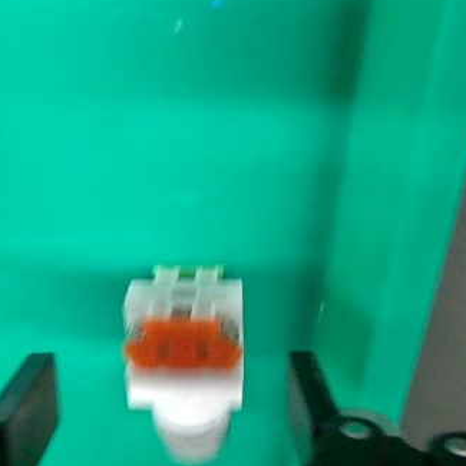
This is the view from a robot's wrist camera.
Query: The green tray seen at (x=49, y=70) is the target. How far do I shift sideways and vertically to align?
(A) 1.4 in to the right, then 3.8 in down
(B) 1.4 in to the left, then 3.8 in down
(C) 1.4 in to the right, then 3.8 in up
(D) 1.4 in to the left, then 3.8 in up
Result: (D) 1.4 in to the left, then 3.8 in up
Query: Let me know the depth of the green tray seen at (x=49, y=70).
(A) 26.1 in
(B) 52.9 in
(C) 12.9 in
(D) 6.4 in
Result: (D) 6.4 in
